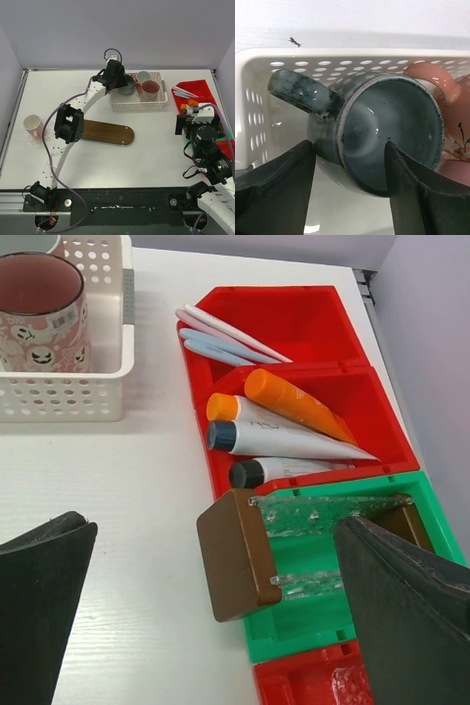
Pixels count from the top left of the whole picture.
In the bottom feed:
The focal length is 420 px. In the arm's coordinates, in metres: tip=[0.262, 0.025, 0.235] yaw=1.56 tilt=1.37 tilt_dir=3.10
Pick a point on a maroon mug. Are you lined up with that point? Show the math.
Maroon mug: pixel (29, 308)
Spot straight below the gripper: (174, 622)
Offset right in the image ≈ -0.136 m
Offset up in the image ≈ 0.220 m
Image right, in the arm's axes = (cos(yaw), sin(yaw)) = (cos(1.56), sin(1.56)) = (0.011, 1.000)
Image up, in the arm's axes = (-sin(yaw), cos(yaw)) = (-1.000, 0.011)
Move = offset right × image right + offset up × image up = -0.136 × (0.011, 1.000) + 0.220 × (-1.000, 0.011) = (-0.221, -0.134) m
Target = tip + move = (0.262, 0.025) + (-0.221, -0.134) = (0.041, -0.109) m
Length of the move = √((-0.221)² + (-0.134)²) = 0.258 m
Lined up (within 0.02 m)? 0.258 ≥ 0.02, so no
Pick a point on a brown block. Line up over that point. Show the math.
Brown block: pixel (234, 553)
Spot straight below the gripper: (174, 622)
Offset right in the image ≈ 0.032 m
Offset up in the image ≈ 0.028 m
Image right, in the arm's axes = (cos(yaw), sin(yaw)) = (cos(1.56), sin(1.56)) = (0.011, 1.000)
Image up, in the arm's axes = (-sin(yaw), cos(yaw)) = (-1.000, 0.011)
Move = offset right × image right + offset up × image up = 0.032 × (0.011, 1.000) + 0.028 × (-1.000, 0.011) = (-0.028, 0.032) m
Target = tip + move = (0.262, 0.025) + (-0.028, 0.032) = (0.234, 0.057) m
Length of the move = √((-0.028)² + 0.032²) = 0.043 m
Lined up before moving (within 0.02 m)? 0.043 ≥ 0.02, so no
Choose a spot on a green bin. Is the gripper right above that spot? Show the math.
Green bin: pixel (313, 620)
Spot straight below the gripper: (174, 622)
Offset right in the image ≈ 0.119 m
Offset up in the image ≈ 0.003 m
Image right, in the arm's axes = (cos(yaw), sin(yaw)) = (cos(1.56), sin(1.56)) = (0.011, 1.000)
Image up, in the arm's axes = (-sin(yaw), cos(yaw)) = (-1.000, 0.011)
Move = offset right × image right + offset up × image up = 0.119 × (0.011, 1.000) + 0.003 × (-1.000, 0.011) = (-0.002, 0.119) m
Target = tip + move = (0.262, 0.025) + (-0.002, 0.119) = (0.260, 0.144) m
Length of the move = √((-0.002)² + 0.119²) = 0.119 m
Lined up (within 0.02 m)? 0.119 ≥ 0.02, so no
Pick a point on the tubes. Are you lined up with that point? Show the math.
Tubes: pixel (278, 436)
Spot straight below the gripper: (174, 622)
Offset right in the image ≈ 0.082 m
Offset up in the image ≈ 0.153 m
Image right, in the arm's axes = (cos(yaw), sin(yaw)) = (cos(1.56), sin(1.56)) = (0.011, 1.000)
Image up, in the arm's axes = (-sin(yaw), cos(yaw)) = (-1.000, 0.011)
Move = offset right × image right + offset up × image up = 0.082 × (0.011, 1.000) + 0.153 × (-1.000, 0.011) = (-0.152, 0.084) m
Target = tip + move = (0.262, 0.025) + (-0.152, 0.084) = (0.110, 0.109) m
Length of the move = √((-0.152)² + 0.084²) = 0.174 m
Lined up (within 0.02 m)? 0.174 ≥ 0.02, so no
